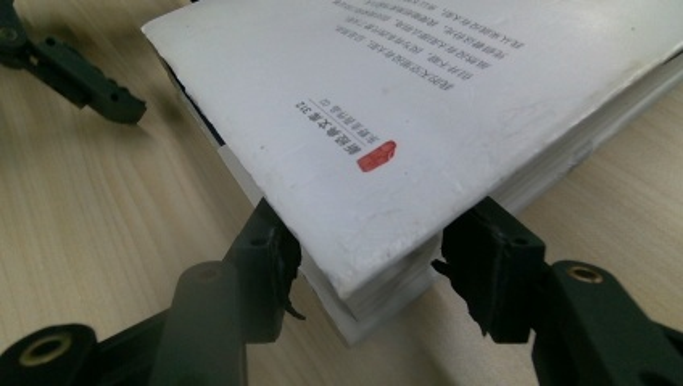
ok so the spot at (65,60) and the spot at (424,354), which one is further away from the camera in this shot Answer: The spot at (65,60).
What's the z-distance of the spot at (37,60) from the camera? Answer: Roughly 13.6 centimetres.
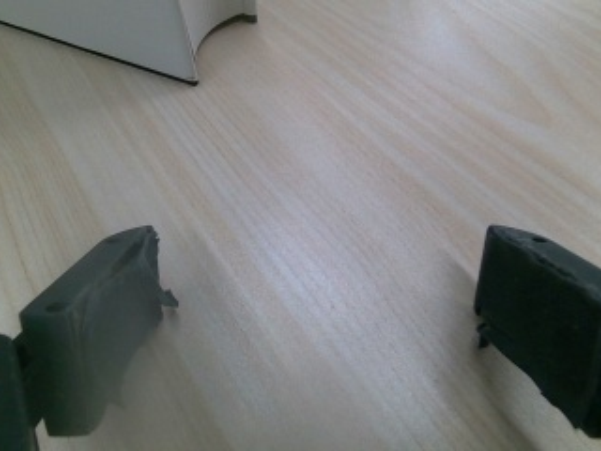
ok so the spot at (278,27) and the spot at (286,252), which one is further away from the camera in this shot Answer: The spot at (278,27).
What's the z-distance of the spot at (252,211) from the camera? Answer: Roughly 11.7 centimetres.
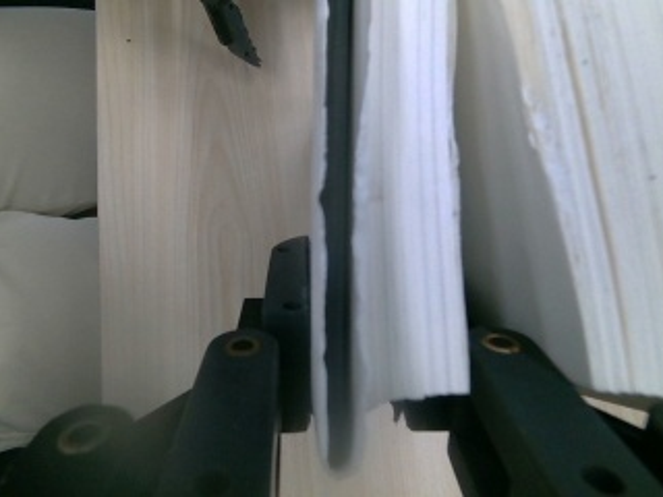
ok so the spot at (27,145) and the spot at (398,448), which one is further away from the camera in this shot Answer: The spot at (27,145).
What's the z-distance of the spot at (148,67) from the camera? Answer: Roughly 27.6 centimetres.
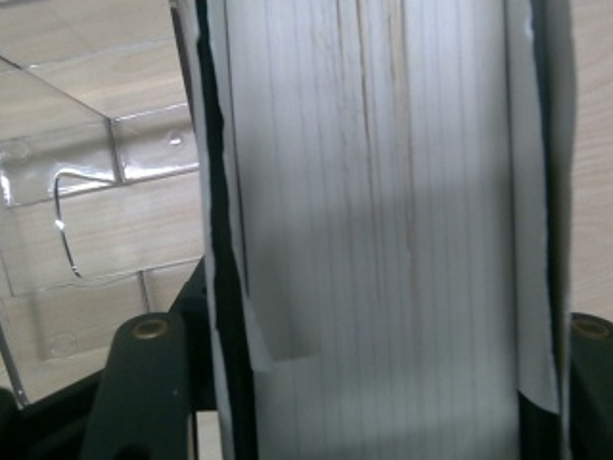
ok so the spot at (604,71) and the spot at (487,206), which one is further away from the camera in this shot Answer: The spot at (604,71).
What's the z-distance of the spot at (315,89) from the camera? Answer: Roughly 6.3 centimetres.
